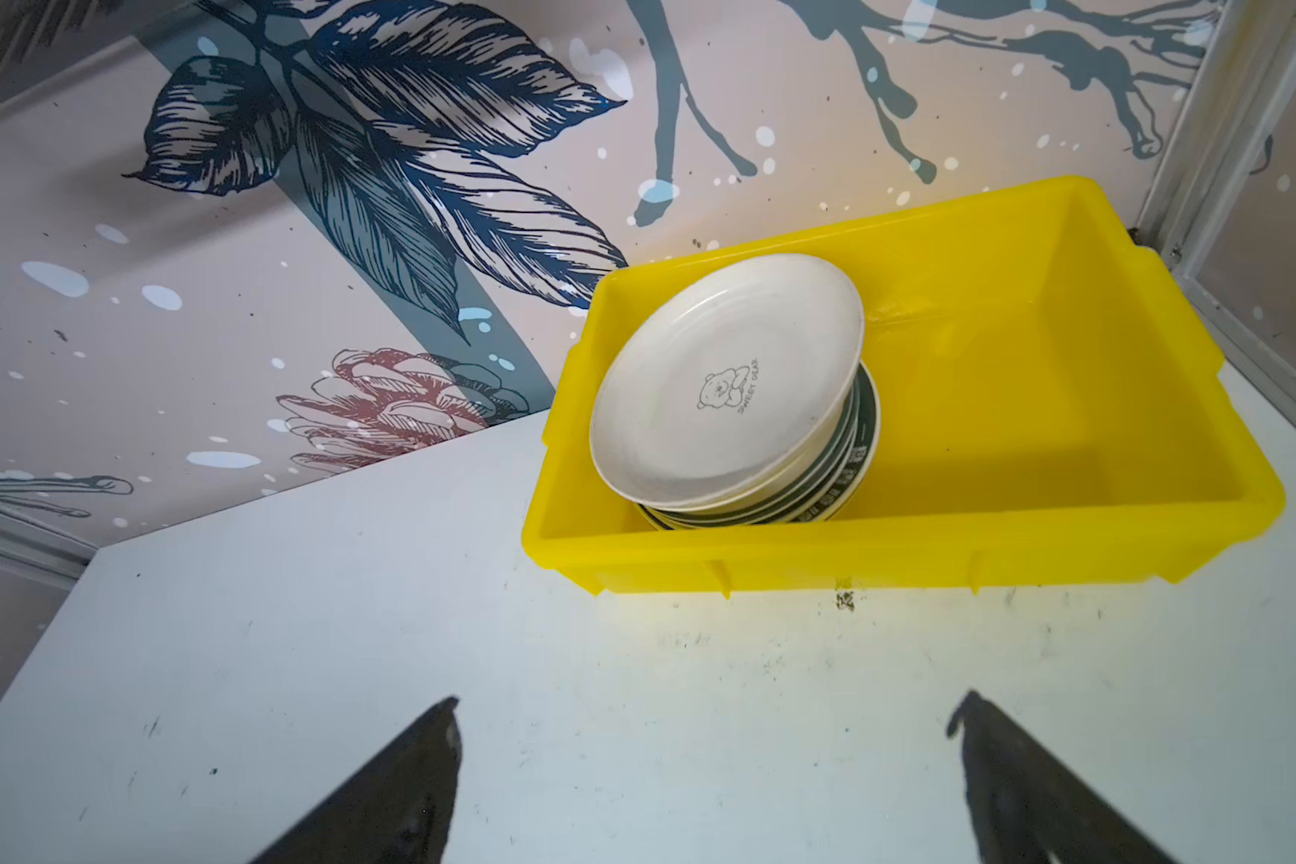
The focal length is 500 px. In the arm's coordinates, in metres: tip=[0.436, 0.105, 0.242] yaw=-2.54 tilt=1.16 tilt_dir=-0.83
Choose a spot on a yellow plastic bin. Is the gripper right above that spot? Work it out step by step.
Yellow plastic bin: at (1006, 533)
Spot straight below the gripper: (835, 815)
Gap right in the image ≈ 0.100 m
Gap up in the image ≈ 0.089 m
Image right, in the arm's axes = (cos(yaw), sin(yaw)) = (cos(-2.54), sin(-2.54)) = (-0.824, -0.566)
Image up, in the arm's axes = (-sin(yaw), cos(yaw)) = (0.566, -0.824)
Move = gap right × image right + gap up × image up = 0.100 × (-0.824, -0.566) + 0.089 × (0.566, -0.824) = (-0.032, -0.130) m
New position = tip + move = (0.436, 0.105) + (-0.032, -0.130) = (0.404, -0.025) m
Distance to move = √((-0.032)² + (-0.130)²) = 0.134 m
Lined up (within 0.02 m)? 0.134 ≥ 0.02, so no
